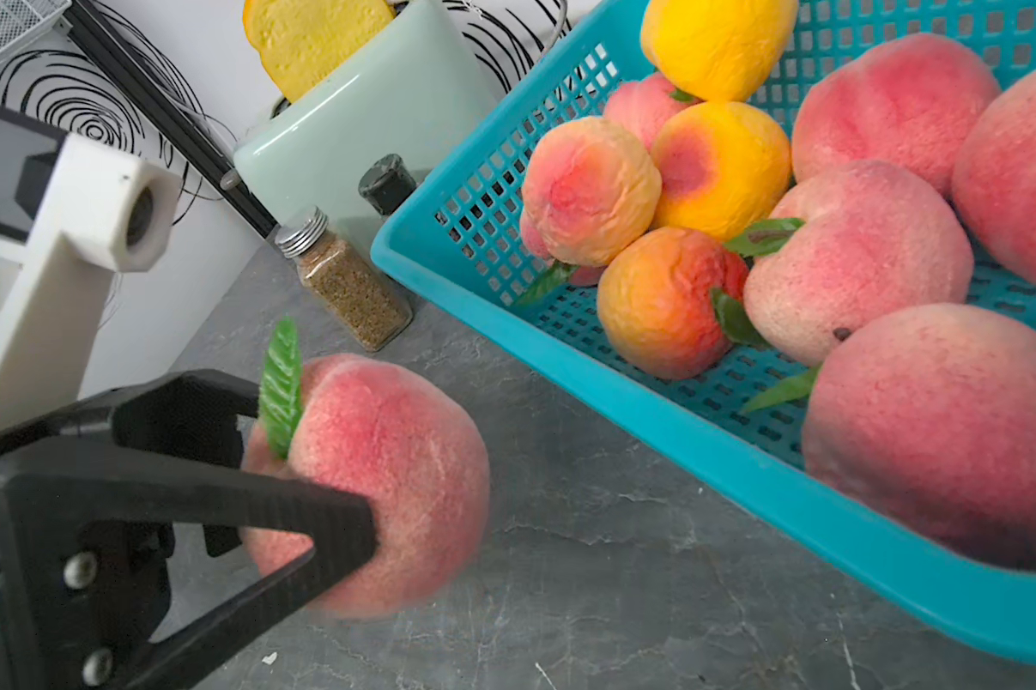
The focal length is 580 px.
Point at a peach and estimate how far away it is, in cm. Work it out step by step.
Pixel: (391, 485)
Edges: (314, 360), (435, 591)
Size in the image = sqrt((435 - 314)**2 + (591 - 360)**2) = 261 px
True size ~ 7.0 cm
Depth = focal length * true size / size in the image = 580 * 7.0 / 261 = 15.6 cm
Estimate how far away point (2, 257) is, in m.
0.152
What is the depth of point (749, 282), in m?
0.241
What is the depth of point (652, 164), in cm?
27.9
